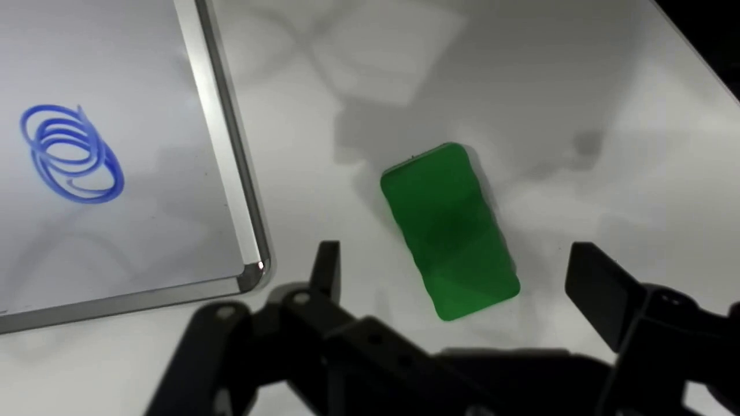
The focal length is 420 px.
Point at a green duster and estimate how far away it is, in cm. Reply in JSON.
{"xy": [451, 231], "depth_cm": 25.9}
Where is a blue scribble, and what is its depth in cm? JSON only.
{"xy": [74, 153], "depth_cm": 27.3}
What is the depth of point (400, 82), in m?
0.257
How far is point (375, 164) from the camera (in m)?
0.268
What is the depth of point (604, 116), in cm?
25.6
